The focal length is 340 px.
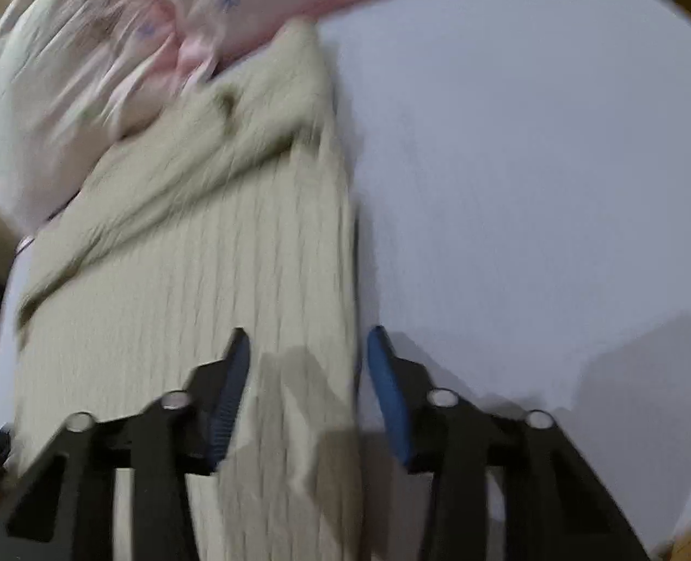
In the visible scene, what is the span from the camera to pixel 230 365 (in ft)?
0.307

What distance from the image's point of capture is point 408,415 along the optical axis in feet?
0.253

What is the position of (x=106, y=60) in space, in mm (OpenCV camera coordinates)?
(-284, -269, 261)

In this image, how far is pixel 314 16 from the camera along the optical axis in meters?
0.271

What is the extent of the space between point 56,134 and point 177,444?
0.496 meters

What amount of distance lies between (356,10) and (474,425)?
1.114 feet

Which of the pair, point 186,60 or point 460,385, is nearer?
point 460,385

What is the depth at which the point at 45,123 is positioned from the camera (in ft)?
0.916

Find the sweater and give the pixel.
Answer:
[213, 270]

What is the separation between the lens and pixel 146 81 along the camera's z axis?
305mm

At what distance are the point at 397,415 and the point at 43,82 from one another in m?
0.510

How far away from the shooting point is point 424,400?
82mm

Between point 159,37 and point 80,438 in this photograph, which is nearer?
point 80,438

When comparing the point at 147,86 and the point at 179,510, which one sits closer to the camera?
the point at 179,510

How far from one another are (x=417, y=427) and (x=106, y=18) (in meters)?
0.472

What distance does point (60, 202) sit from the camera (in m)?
0.407

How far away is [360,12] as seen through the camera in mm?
239

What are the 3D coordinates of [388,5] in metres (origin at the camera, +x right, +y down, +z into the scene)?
(0.050, -0.251, 0.229)
